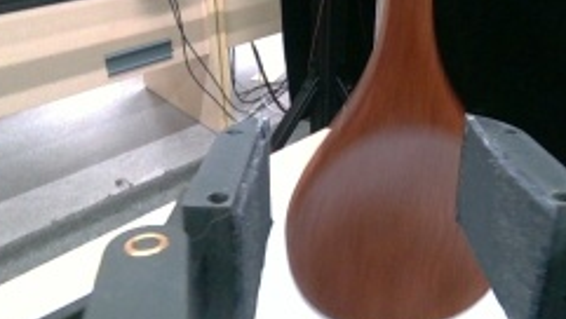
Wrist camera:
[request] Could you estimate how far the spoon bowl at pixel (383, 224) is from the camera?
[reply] about 18.1 centimetres
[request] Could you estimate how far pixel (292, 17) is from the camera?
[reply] about 148.2 centimetres
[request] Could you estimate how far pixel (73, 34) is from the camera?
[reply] about 140.4 centimetres
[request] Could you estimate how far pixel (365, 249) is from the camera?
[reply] about 18.7 centimetres
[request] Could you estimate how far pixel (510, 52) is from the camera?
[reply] about 111.6 centimetres
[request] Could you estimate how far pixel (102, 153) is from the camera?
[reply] about 181.0 centimetres
